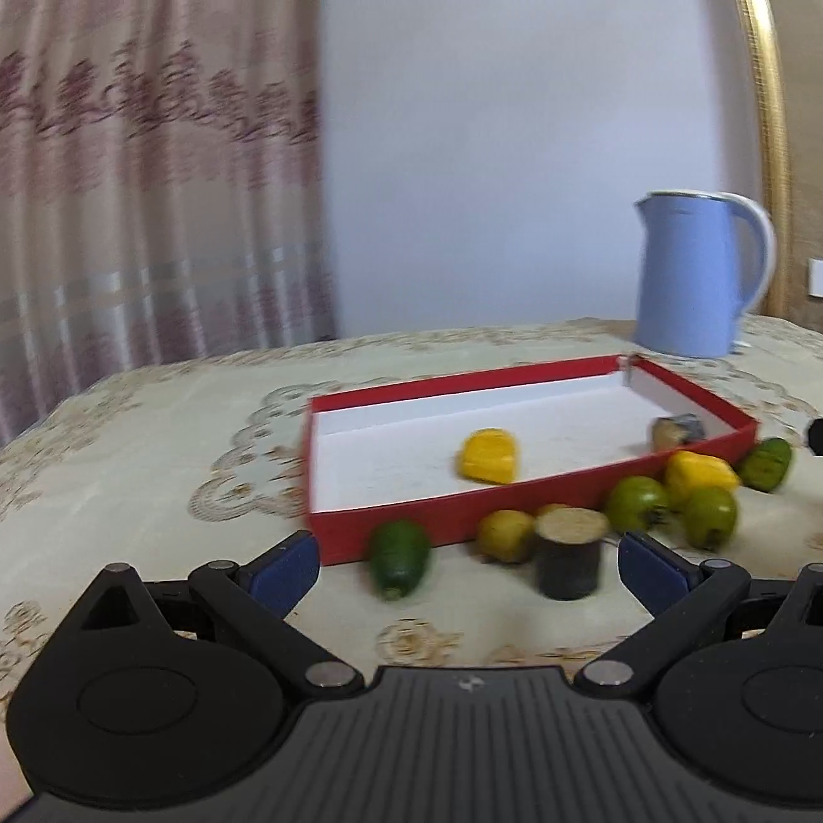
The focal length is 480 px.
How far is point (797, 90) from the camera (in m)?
0.700
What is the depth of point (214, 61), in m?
0.776
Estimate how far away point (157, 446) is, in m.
0.388
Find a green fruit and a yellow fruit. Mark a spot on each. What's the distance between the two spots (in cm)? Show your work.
Green fruit: pixel (398, 547), depth: about 21.6 cm
Yellow fruit: pixel (504, 532), depth: about 23.3 cm
Gap in the image plane: about 5.1 cm
Depth gap = 23.3 - 21.6 = 1.7 cm
Total distance = sqrt(gap in the image plane^2 + depth gap^2) = sqrt(5.1^2 + 1.7^2) = 5.4 cm
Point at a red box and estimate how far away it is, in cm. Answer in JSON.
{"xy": [380, 449], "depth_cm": 36.5}
